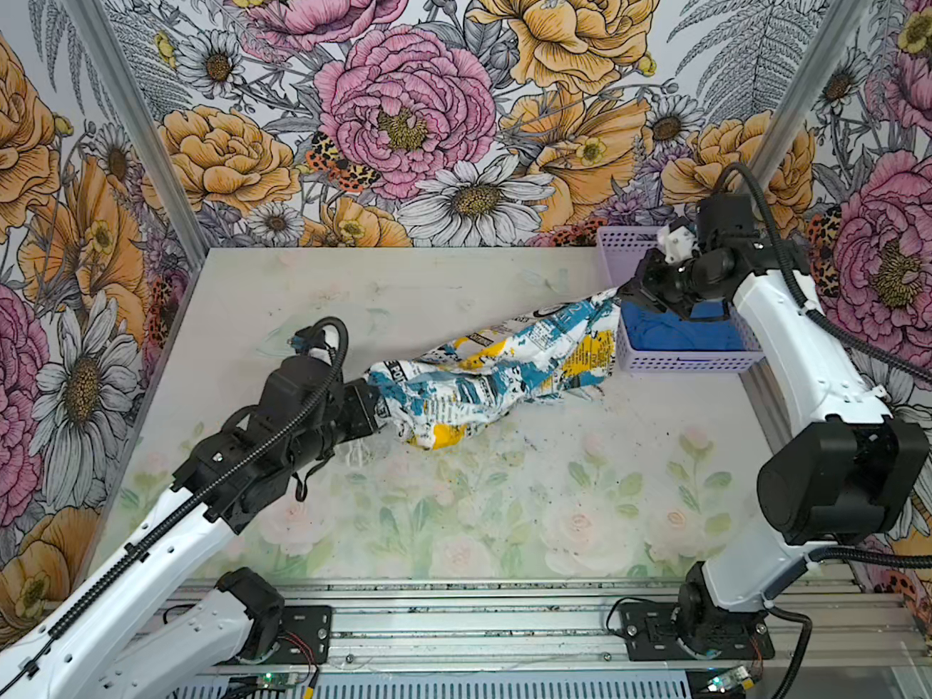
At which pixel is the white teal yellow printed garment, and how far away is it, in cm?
(438, 396), 76.8 cm
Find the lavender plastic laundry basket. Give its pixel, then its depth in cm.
(625, 249), 120.7 cm
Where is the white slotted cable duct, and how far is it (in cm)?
(630, 691), 71.8 cm
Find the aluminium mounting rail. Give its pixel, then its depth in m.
(416, 624), 0.781 m
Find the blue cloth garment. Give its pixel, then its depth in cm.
(654, 327), 105.4 cm
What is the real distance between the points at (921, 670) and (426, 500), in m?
0.718
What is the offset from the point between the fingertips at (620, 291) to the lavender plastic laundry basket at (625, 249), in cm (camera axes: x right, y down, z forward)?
13.2, -10.0, 35.9
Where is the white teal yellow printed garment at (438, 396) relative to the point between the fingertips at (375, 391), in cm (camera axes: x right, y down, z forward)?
8.7, 1.1, 2.7
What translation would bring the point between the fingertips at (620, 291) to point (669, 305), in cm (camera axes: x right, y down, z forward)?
3.8, 2.2, -9.5
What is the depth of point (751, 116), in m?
1.029
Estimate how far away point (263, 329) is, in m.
1.106
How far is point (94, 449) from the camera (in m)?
0.893
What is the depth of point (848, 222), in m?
0.888
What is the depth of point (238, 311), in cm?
113.3
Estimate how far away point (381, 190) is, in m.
1.154
